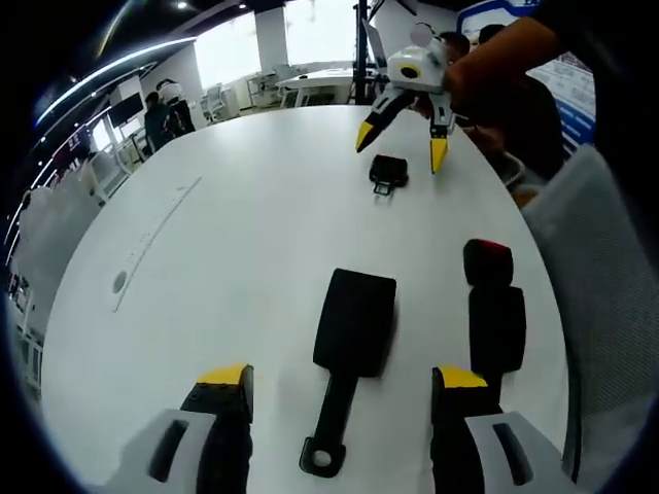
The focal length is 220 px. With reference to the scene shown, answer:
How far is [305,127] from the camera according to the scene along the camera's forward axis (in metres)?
0.442

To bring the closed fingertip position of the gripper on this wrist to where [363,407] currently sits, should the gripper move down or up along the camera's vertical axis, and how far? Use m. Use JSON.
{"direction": "down", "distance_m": 0.049}

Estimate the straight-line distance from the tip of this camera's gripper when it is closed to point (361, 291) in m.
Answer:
0.057

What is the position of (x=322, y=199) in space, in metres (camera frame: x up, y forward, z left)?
(0.080, 0.267, 0.023)

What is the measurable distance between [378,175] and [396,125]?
284 mm

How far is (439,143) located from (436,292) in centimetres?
18.8

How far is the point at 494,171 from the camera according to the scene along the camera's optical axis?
313 mm

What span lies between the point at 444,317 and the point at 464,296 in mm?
32

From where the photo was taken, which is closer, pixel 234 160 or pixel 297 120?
pixel 234 160

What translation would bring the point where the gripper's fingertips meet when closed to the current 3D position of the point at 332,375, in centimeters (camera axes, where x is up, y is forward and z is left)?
(-2.1, 2.3, 1.0)

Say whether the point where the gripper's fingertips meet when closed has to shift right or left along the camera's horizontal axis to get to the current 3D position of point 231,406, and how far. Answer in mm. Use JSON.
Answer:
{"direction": "left", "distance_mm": 46}

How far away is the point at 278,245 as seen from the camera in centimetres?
22.7

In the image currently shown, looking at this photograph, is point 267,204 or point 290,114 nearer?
point 267,204

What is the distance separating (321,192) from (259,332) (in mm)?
189

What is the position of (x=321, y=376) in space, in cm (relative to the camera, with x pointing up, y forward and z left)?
(-8.7, 15.0, 1.4)

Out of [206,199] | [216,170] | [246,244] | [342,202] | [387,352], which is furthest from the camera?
[216,170]

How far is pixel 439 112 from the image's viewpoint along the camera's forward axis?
8.51 inches

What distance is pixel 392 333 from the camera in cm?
16.7

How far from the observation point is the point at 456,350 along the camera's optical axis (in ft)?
0.502

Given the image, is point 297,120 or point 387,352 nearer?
point 387,352

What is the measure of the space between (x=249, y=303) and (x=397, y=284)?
138mm

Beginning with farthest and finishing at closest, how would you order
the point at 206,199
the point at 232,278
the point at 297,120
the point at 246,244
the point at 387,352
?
the point at 297,120 → the point at 206,199 → the point at 246,244 → the point at 232,278 → the point at 387,352

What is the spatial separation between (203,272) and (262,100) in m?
4.620

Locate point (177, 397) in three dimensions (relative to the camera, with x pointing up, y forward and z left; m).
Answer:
(-0.127, 0.131, 0.153)

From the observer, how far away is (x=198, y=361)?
0.154 m

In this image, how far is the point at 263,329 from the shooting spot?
173 millimetres

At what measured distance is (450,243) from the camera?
0.714ft
